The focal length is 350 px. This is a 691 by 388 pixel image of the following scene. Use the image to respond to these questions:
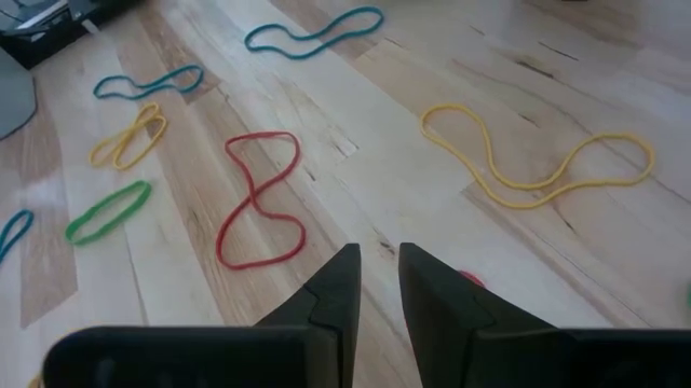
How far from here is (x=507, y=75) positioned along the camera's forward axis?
0.768ft

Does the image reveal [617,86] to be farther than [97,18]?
No

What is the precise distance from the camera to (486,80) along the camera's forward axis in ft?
0.778

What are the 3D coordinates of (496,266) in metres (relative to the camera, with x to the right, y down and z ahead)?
(0.075, 0.036, 0.176)

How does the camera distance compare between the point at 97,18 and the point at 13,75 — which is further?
the point at 97,18

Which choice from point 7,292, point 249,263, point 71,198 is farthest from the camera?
point 71,198

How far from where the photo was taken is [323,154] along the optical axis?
0.805 ft

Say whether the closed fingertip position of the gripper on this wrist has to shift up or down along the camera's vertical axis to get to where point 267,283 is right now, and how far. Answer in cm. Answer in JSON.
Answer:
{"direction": "down", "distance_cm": 3.3}

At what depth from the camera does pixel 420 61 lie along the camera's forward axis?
0.265 meters

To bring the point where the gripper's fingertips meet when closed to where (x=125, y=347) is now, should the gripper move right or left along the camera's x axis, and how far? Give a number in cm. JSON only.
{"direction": "left", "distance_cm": 3.3}

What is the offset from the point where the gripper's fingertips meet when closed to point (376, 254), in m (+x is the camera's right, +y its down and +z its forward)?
(0.006, 0.014, 0.088)

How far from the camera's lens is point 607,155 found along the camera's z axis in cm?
18.7

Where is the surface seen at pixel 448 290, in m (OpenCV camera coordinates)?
(0.021, 0.020, 0.074)

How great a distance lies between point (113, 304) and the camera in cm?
23.1

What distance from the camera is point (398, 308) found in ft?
0.586

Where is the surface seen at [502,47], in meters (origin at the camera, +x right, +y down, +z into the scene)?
(0.111, -0.106, 0.248)

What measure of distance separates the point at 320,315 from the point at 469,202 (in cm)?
15.4

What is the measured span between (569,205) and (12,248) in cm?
41.2

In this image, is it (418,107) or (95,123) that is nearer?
(418,107)

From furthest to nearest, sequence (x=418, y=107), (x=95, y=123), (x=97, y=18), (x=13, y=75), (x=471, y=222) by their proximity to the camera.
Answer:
1. (x=97, y=18)
2. (x=13, y=75)
3. (x=95, y=123)
4. (x=418, y=107)
5. (x=471, y=222)

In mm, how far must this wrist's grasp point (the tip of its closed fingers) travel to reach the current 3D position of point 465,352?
50

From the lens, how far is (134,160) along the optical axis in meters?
0.302

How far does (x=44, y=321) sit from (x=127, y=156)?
0.140 metres

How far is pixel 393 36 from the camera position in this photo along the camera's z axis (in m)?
0.289

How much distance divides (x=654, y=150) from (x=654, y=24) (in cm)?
10.0

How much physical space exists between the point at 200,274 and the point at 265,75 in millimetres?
181

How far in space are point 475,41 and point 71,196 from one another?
358mm
